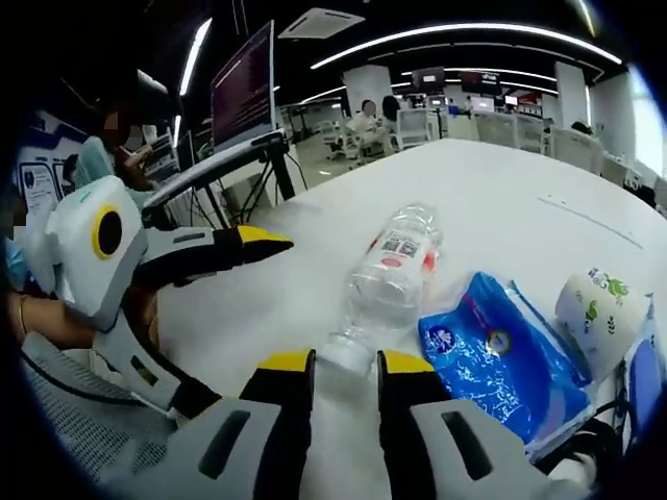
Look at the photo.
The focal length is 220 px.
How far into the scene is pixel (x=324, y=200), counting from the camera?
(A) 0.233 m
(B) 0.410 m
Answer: B
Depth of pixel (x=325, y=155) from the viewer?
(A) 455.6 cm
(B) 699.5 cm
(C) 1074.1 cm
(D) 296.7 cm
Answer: A
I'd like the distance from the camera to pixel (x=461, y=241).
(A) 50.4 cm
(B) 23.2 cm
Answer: B
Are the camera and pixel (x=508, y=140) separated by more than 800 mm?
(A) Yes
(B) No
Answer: A
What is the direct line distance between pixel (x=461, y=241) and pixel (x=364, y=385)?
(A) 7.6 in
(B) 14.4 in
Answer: A
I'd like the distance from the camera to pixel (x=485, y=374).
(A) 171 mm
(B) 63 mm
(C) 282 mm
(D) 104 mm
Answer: D
